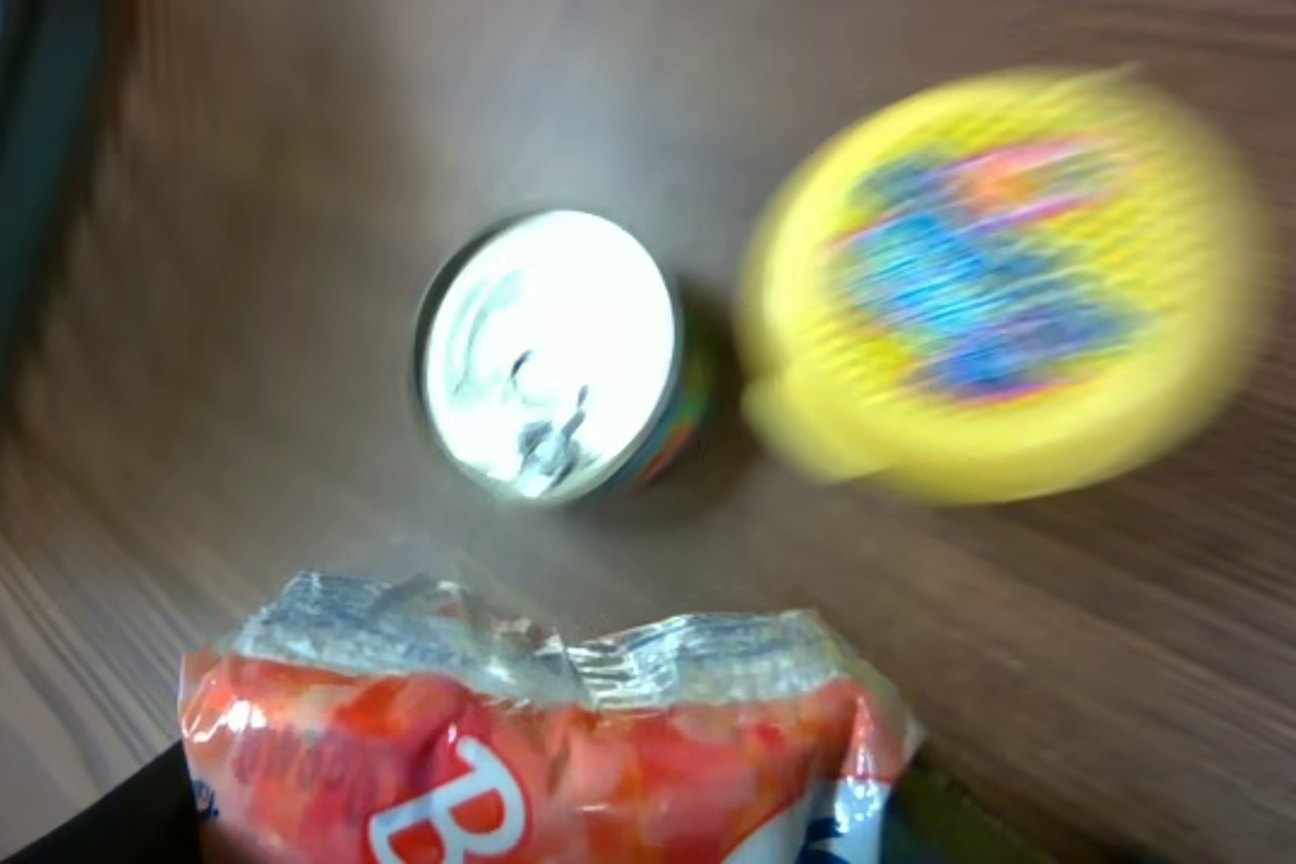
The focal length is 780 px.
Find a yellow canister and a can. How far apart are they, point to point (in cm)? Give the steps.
Yellow canister: pixel (1002, 310), depth ≈ 9.4 cm
Can: pixel (558, 370), depth ≈ 19.2 cm
Offset in the image plane ≈ 5.1 cm
Depth offset = 19.2 - 9.4 = 9.8 cm
Distance = √(offset in the image plane² + depth offset²) = √(5.1² + 9.8²) = 11.0 cm
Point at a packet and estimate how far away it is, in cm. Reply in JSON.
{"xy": [409, 733], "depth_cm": 6.8}
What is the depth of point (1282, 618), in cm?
14.9
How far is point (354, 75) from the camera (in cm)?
27.7
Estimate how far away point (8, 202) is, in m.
0.347
